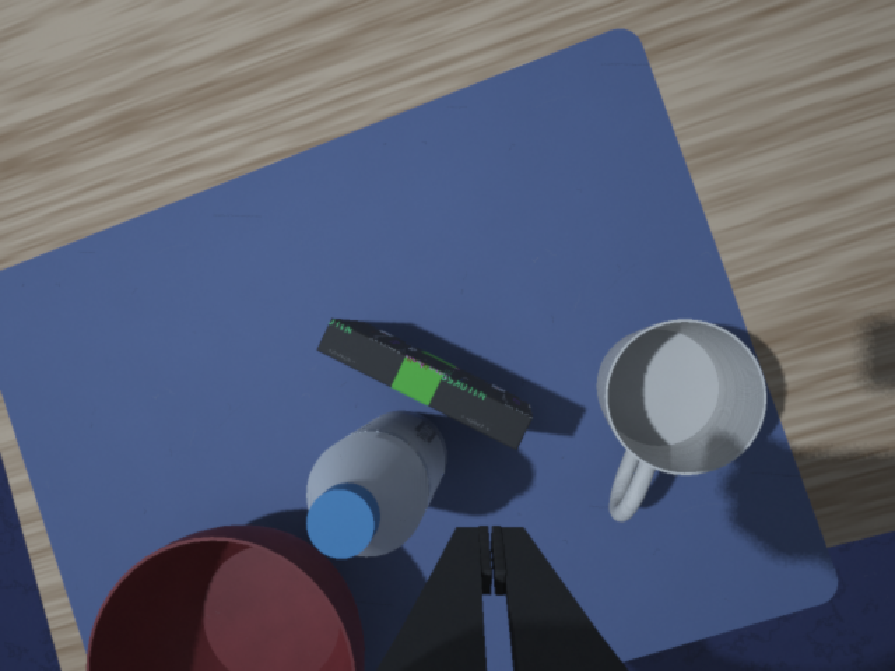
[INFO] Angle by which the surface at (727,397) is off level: 86 deg
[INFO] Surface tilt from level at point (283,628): 0 deg
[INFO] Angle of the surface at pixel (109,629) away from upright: 4 deg
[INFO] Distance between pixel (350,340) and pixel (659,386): 0.198 metres
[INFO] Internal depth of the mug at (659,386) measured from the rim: 0.061 metres
